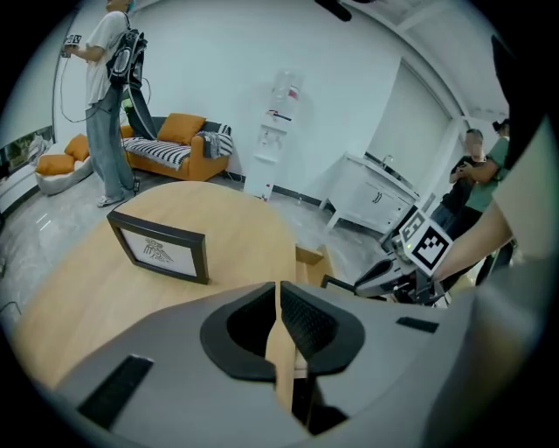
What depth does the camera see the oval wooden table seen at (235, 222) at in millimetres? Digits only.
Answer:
347
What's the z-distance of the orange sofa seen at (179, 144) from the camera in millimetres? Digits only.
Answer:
1067
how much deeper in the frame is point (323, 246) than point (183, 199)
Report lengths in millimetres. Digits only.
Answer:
129
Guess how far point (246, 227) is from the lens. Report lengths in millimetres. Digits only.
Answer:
347
